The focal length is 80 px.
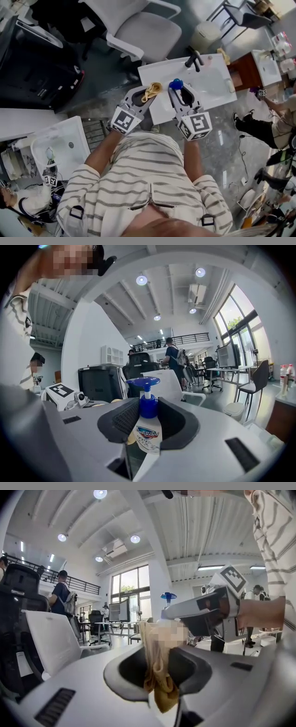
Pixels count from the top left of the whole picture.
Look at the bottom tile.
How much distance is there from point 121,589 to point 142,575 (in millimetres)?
1906

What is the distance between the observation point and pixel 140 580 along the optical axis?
508.8cm

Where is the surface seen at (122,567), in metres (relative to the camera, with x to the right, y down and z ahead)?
(-1.928, -3.016, 5.246)

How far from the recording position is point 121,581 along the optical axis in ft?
18.599

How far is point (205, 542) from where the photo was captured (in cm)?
133.8

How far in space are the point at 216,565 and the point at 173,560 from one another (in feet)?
4.903

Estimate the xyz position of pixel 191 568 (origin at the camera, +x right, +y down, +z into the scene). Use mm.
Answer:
(1744, -1609, 2642)

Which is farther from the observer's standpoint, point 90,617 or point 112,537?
point 112,537

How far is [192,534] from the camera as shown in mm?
1216

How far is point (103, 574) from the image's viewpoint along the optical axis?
584.4cm

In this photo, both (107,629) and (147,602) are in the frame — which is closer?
(107,629)

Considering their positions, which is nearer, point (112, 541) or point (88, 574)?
point (112, 541)

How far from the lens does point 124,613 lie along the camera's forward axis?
157.0 cm

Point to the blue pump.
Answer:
[168,597]

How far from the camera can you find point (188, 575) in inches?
131.23

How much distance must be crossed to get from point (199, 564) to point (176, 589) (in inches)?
70.91

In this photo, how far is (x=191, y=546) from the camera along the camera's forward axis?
1577mm

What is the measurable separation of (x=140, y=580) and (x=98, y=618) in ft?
11.760
